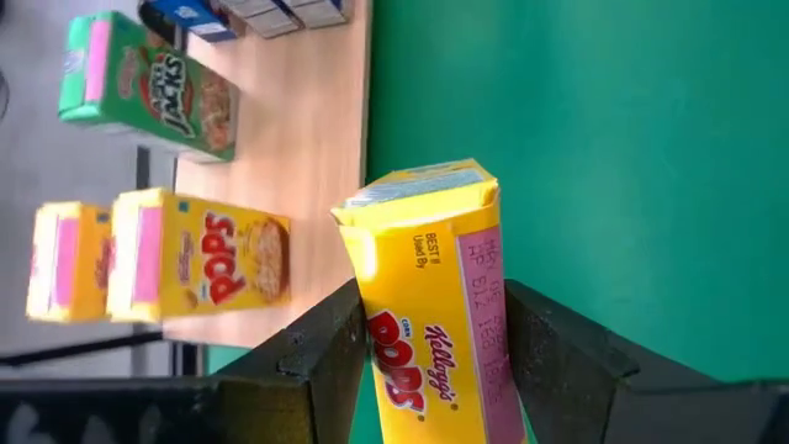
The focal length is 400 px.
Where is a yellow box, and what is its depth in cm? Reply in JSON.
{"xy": [201, 264], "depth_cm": 24.9}
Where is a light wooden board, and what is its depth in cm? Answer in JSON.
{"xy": [294, 172], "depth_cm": 34.4}
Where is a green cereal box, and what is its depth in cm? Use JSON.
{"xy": [138, 90], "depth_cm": 27.9}
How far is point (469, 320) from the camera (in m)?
0.088
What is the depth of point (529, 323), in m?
0.086
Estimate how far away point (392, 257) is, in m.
0.089
